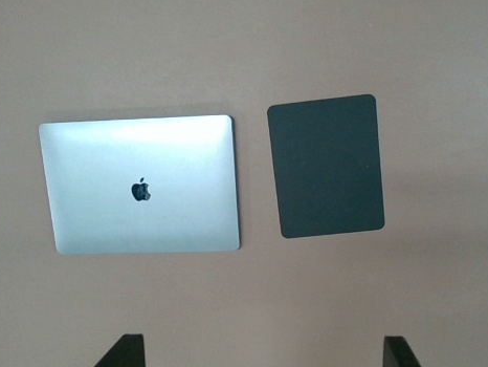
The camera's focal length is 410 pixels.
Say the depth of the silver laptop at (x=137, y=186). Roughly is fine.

64cm

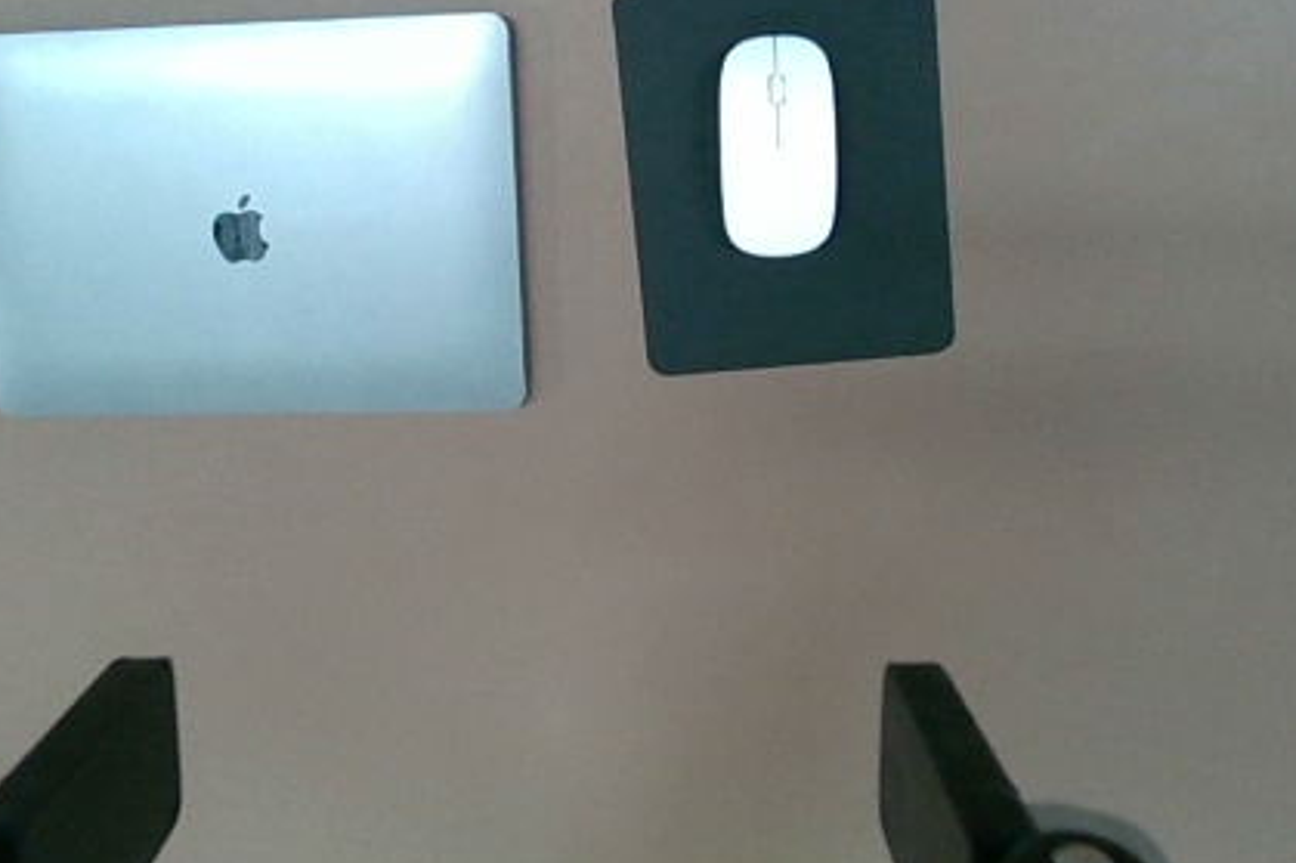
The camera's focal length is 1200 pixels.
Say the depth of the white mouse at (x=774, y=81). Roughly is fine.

60cm

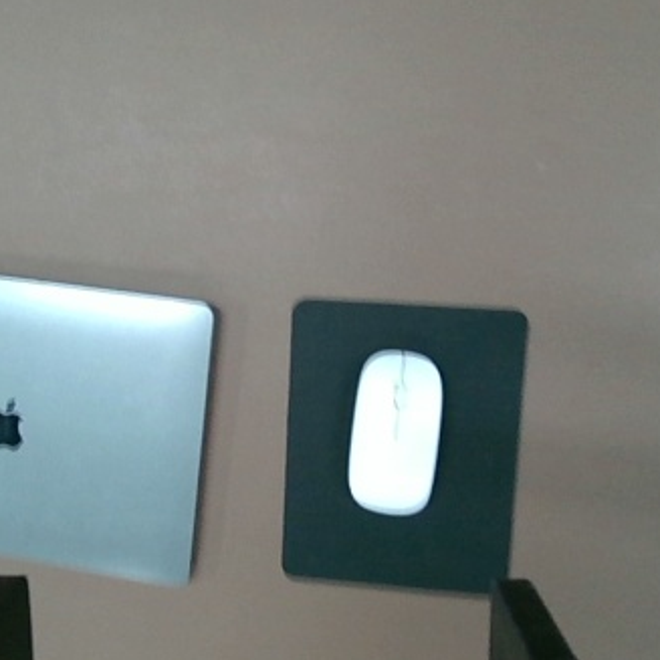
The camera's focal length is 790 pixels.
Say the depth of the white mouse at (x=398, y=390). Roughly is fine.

53cm

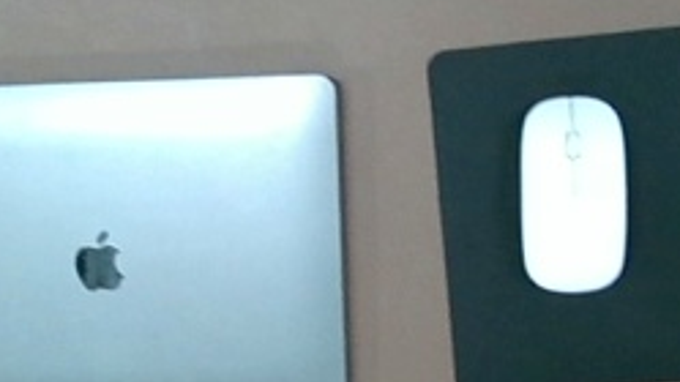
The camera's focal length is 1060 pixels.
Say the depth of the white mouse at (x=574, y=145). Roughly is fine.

60cm

